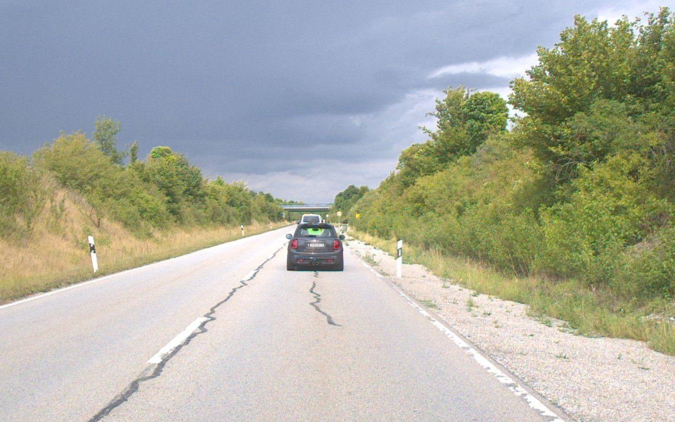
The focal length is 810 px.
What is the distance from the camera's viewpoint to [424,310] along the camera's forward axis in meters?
13.9

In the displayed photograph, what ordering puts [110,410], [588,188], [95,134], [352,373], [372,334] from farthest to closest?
[95,134]
[588,188]
[372,334]
[352,373]
[110,410]

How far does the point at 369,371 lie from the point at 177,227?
54015 millimetres

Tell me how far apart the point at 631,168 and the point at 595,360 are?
1419cm

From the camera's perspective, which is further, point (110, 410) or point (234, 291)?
point (234, 291)

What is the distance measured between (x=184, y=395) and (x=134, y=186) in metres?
52.8

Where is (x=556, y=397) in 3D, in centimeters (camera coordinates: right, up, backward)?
(193, -156, -716)

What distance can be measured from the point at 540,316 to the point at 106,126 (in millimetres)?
41707

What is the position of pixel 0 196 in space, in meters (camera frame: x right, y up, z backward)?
(-12.87, 0.53, -30.98)

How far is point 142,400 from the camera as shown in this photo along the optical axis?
22.5ft

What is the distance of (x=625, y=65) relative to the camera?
2324 cm

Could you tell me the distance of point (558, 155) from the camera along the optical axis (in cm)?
2545

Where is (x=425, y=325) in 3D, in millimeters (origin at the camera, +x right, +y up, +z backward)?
(1301, -1613, -12013)

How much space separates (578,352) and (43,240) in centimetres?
2447

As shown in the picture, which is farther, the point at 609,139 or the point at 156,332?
the point at 609,139

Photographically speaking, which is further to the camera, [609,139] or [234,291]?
[609,139]

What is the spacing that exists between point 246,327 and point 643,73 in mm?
16083

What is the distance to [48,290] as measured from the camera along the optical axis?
17546 mm

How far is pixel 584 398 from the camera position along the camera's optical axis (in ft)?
24.3

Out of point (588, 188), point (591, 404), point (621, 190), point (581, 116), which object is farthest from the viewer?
point (581, 116)

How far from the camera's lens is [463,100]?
58.7 metres

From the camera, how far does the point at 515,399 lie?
22.9ft

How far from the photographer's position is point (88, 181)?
46642mm
